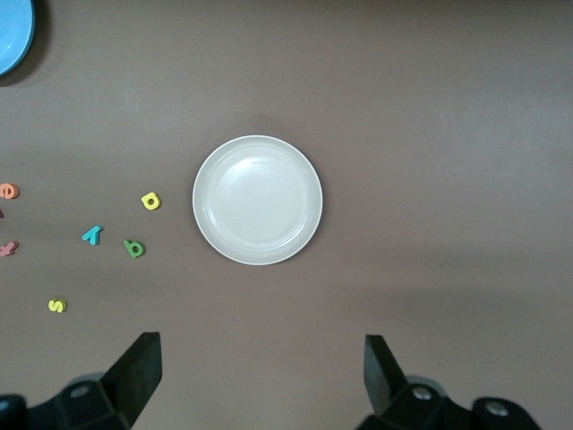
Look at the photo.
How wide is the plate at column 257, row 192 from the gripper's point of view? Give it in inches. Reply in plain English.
Probably around 7.8 inches.
